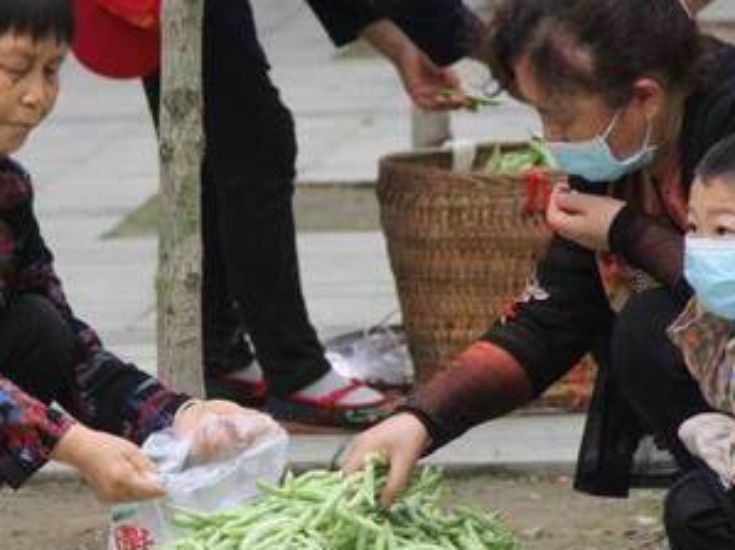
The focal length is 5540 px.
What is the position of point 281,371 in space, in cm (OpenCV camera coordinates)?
(-17, 20, 1121)

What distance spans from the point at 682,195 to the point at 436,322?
3.08 meters

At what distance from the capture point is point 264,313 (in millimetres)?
11167

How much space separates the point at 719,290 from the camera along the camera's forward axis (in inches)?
289

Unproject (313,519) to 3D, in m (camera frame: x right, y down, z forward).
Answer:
(-0.08, 0.35, 7.95)

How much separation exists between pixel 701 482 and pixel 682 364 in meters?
0.36

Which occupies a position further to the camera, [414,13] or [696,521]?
[414,13]

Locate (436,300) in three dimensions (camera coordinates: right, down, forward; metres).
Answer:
(0.14, 0.05, 11.12)

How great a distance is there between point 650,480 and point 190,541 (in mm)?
859

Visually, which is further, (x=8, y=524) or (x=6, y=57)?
(x=8, y=524)

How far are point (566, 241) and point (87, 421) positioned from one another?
1.02m

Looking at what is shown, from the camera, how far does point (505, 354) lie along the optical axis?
8.37m

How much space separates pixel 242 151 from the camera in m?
11.1

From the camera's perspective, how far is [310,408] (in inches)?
443

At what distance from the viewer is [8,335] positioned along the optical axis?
883 centimetres

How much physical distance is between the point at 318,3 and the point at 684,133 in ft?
13.0

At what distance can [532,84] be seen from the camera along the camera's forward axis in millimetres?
7866

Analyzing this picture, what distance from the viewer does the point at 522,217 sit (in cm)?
1091

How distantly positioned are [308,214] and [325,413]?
4605 mm

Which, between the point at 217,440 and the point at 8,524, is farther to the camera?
the point at 8,524

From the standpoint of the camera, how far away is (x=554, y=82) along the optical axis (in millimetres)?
7805
